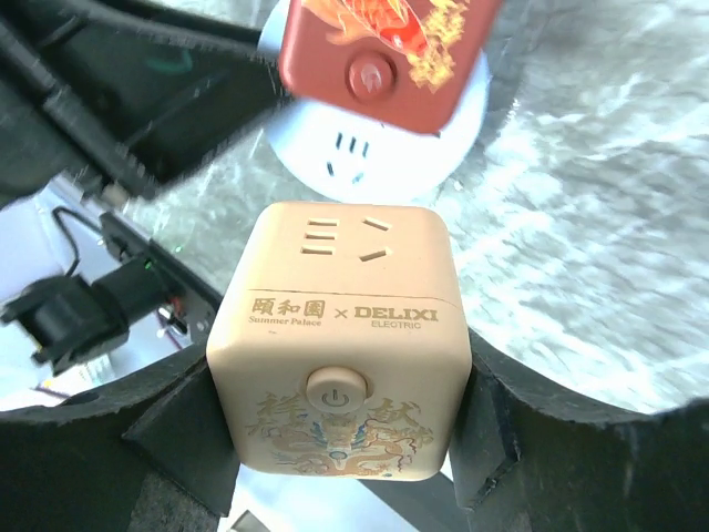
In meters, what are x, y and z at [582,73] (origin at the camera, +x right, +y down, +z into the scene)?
(0.091, -0.078, 0.178)

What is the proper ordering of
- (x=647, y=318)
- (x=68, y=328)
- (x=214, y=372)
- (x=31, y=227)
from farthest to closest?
1. (x=31, y=227)
2. (x=68, y=328)
3. (x=647, y=318)
4. (x=214, y=372)

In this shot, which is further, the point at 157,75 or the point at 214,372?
the point at 157,75

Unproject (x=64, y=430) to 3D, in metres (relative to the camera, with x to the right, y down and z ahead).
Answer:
(-0.038, 0.021, 0.054)

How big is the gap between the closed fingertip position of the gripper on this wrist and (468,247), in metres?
0.126

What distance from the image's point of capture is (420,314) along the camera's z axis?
9.6 centimetres

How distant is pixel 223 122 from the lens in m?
0.178

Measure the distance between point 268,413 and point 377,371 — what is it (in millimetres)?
29

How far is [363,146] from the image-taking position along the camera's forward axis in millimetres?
185

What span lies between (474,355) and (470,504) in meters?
0.033

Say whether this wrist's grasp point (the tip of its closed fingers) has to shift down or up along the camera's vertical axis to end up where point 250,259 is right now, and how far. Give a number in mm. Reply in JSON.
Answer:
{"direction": "up", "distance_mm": 19}

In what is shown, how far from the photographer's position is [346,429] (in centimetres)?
10.4

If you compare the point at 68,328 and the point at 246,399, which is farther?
the point at 68,328

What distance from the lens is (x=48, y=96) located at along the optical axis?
0.151 meters

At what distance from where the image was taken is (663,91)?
0.166 m

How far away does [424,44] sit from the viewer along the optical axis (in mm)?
119

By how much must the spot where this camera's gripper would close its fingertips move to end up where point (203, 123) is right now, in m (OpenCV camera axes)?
(-0.059, -0.075, 0.027)

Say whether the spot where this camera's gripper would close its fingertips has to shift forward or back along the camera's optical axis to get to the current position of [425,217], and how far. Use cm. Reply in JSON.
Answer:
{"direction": "back", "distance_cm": 2.6}

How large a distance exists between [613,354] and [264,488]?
0.664 meters

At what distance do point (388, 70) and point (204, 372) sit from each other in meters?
0.094

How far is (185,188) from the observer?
1.304 ft

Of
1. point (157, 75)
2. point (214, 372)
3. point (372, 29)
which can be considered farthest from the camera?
point (157, 75)

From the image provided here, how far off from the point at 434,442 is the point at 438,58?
0.102 m

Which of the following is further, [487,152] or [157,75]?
[487,152]

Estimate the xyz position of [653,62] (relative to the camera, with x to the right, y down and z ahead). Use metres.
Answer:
(0.110, -0.076, 0.163)

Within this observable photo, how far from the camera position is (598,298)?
22.3cm

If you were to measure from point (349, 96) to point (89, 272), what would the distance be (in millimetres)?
682
